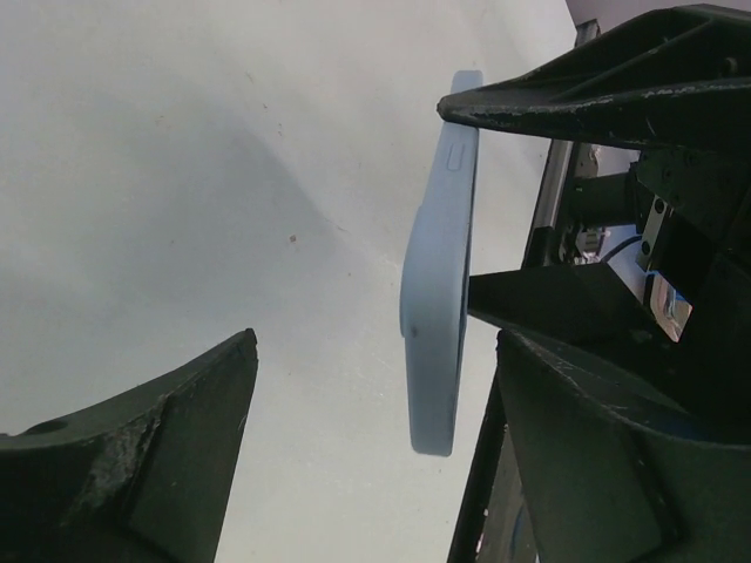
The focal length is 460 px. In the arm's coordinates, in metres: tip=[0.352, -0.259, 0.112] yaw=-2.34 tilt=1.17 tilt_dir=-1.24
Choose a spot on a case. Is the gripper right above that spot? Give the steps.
Case: at (440, 293)
Spot straight below the gripper: (217, 334)
Gap right in the picture ≈ -0.025 m (measured in the arm's xy plane; from this camera angle, the point appears right of the landing spot)
Gap up in the picture ≈ 0.012 m
Picture right, in the arm's axes = (cos(yaw), sin(yaw)) = (cos(-2.34), sin(-2.34)) = (-0.696, -0.718)
Picture up, in the arm's axes = (-sin(yaw), cos(yaw)) = (0.718, -0.696)
Move = gap right × picture right + gap up × picture up = -0.025 × (-0.696, -0.718) + 0.012 × (0.718, -0.696) = (0.026, 0.010) m
Goal = tip + move = (0.352, -0.259) + (0.026, 0.010) = (0.378, -0.249) m
Length of the move = √(0.026² + 0.010²) = 0.028 m
Lined up (within 0.02 m)? 0.028 ≥ 0.02, so no
